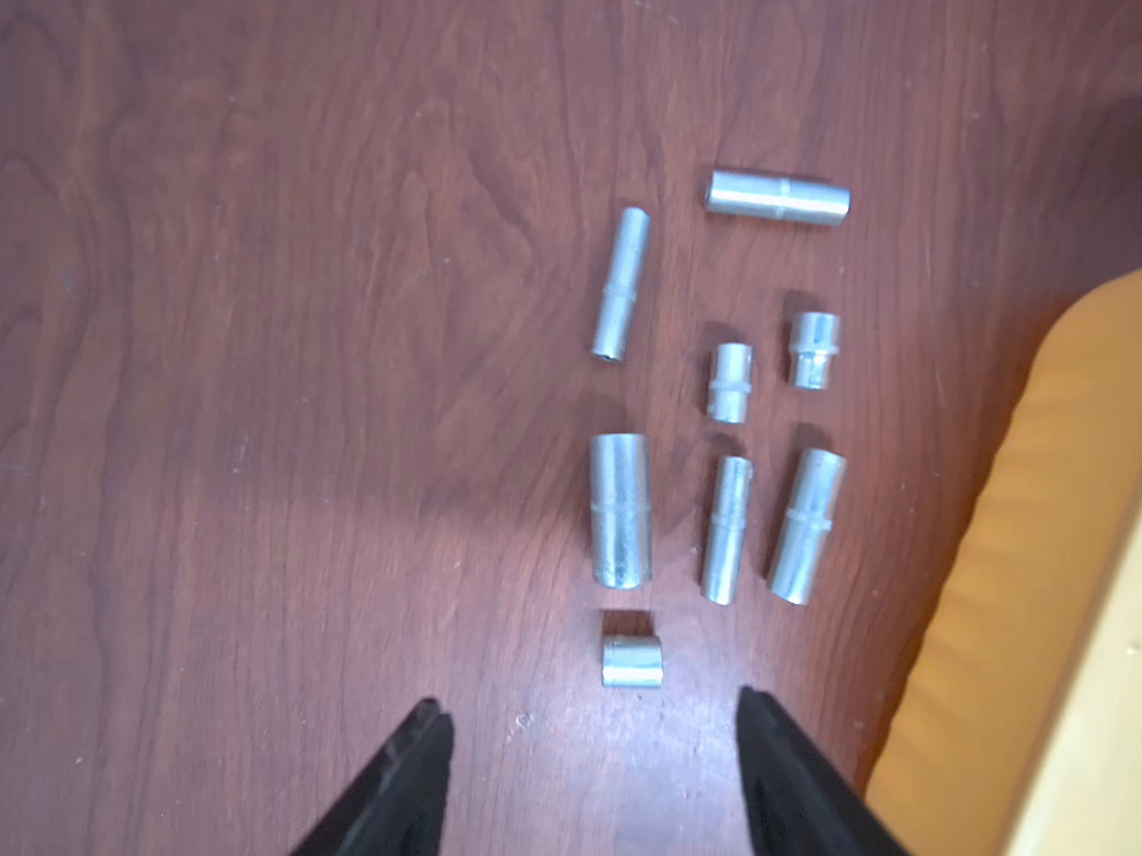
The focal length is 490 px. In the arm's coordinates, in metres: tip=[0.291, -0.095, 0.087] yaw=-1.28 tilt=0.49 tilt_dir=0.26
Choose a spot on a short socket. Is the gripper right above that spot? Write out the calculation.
Short socket: pixel (632, 663)
Going straight down, the gripper lands at: (597, 586)
Error right in the picture ≈ 0.011 m
Error up in the picture ≈ -0.020 m
Picture right, in the arm's axes = (cos(yaw), sin(yaw)) = (cos(-1.28), sin(-1.28)) = (0.287, -0.958)
Picture up, in the arm's axes = (-sin(yaw), cos(yaw)) = (0.958, 0.287)
Move = error right × picture right + error up × picture up = 0.011 × (0.287, -0.958) + (-0.020) × (0.958, 0.287) = (-0.016, -0.016) m
Target = tip + move = (0.291, -0.095) + (-0.016, -0.016) = (0.275, -0.111) m
Length of the move = √((-0.016)² + (-0.016)²) = 0.023 m
Lined up (within 0.02 m)? 0.023 ≥ 0.02, so no
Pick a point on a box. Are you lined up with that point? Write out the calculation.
Box: pixel (1124, 567)
Going straight down, the gripper lands at: (597, 586)
Error right in the picture ≈ 0.120 m
Error up in the picture ≈ 0.021 m
Picture right, in the arm's axes = (cos(yaw), sin(yaw)) = (cos(-1.28), sin(-1.28)) = (0.287, -0.958)
Picture up, in the arm's axes = (-sin(yaw), cos(yaw)) = (0.958, 0.287)
Move = error right × picture right + error up × picture up = 0.120 × (0.287, -0.958) + 0.021 × (0.958, 0.287) = (0.055, -0.109) m
Target = tip + move = (0.291, -0.095) + (0.055, -0.109) = (0.346, -0.204) m
Length of the move = √(0.055² + (-0.109)²) = 0.122 m
Lined up (within 0.02 m)? 0.122 ≥ 0.02, so no
